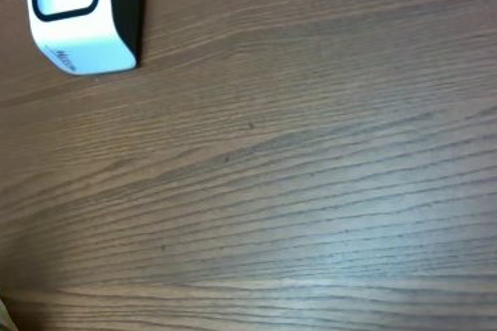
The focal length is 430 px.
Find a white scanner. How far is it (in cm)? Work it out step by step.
Location: (85, 15)
Edge pixels: (31, 29), (141, 29)
Apparent size = 141 - 31 = 110 px
Actual size ≈ 10.0 cm
Distance from the camera = focal length × actual size / apparent size = 430 × 10.0 / 110 = 39.1 cm
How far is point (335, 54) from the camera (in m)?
0.354
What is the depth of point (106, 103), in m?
0.430
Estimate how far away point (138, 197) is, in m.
0.402
